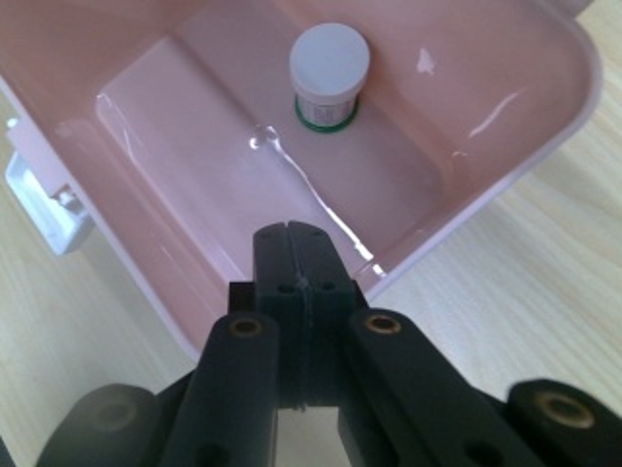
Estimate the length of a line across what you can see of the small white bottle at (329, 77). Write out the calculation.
Real size ≈ 3.6 cm
Endpoints: (292, 77), (364, 77)
Size in the image = 364 - 292 = 72 px
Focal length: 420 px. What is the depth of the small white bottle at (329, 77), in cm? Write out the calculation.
Depth = focal length × real size / size in the image = 420 × 3.6 / 72 = 21.0 cm
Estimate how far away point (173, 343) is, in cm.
25.9
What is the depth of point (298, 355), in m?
0.08
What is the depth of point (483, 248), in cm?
24.3
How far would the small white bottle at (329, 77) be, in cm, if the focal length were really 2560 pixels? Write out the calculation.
Depth = focal length × real size / size in the image = 2560 × 3.6 / 72 = 128.0 cm
